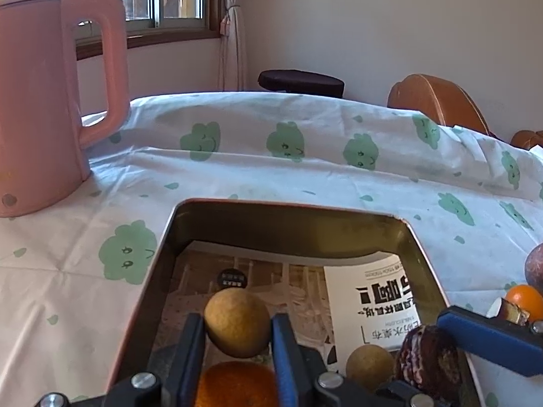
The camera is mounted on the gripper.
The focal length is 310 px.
Which has the larger distance to the camera, the pink kettle or the small tan fruit at 368,366? Use a full sentence. -> Between the pink kettle and the small tan fruit at 368,366, the object deeper in the scene is the pink kettle.
Which is closest to the camera between the tan round fruit at 239,321 and the metal tray? Use a full sentence. -> From the camera's viewpoint, the closer of the tan round fruit at 239,321 and the metal tray is the tan round fruit.
Could you tell me how far apart the small tan fruit at 368,366 and the tan round fruit at 239,321 really are? Use a full sentence. -> Going straight from the small tan fruit at 368,366 to the tan round fruit at 239,321 covers 7 cm.
